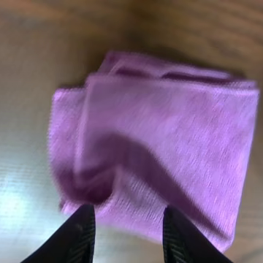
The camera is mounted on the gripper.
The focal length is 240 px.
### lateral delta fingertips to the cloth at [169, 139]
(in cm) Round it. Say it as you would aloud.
Four centimetres to the right

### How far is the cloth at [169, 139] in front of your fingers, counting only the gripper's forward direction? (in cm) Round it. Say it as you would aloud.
Ten centimetres

